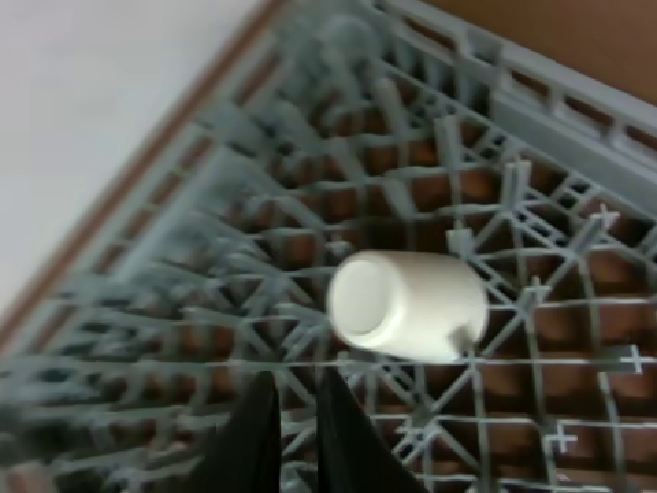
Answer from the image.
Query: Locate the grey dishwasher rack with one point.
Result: (x=567, y=151)
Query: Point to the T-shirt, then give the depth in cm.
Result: I can't see the T-shirt here.
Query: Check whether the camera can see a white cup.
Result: Yep.
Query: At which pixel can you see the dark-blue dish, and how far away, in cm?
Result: I can't see the dark-blue dish here.
